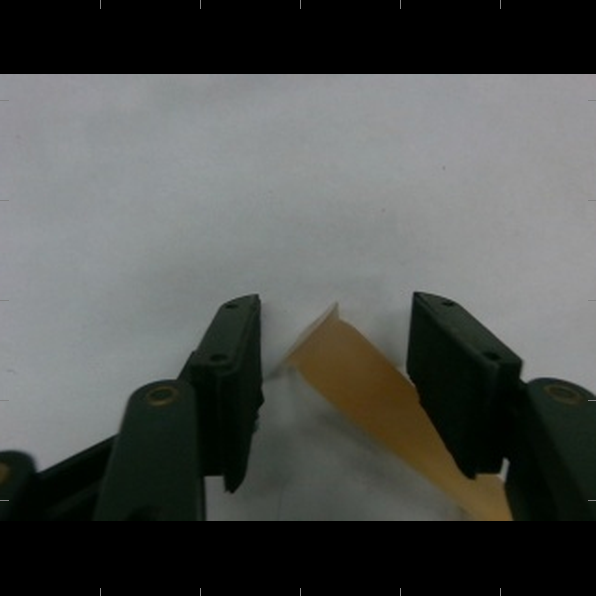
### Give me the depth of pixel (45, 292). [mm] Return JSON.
{"estimate_mm": 109}

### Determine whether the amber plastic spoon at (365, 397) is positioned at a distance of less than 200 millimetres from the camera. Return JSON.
{"estimate": true}

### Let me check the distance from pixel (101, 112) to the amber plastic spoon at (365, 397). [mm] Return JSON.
{"estimate_mm": 105}

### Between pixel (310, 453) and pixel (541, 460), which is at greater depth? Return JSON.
{"estimate": "pixel (310, 453)"}

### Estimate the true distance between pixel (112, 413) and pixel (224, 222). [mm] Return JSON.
{"estimate_mm": 60}

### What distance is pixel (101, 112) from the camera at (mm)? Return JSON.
{"estimate_mm": 113}

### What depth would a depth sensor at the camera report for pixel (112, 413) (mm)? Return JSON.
{"estimate_mm": 108}

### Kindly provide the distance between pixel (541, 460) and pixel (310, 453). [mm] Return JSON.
{"estimate_mm": 66}

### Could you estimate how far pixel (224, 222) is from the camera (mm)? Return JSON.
{"estimate_mm": 113}

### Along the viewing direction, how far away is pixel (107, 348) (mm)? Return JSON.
{"estimate_mm": 109}

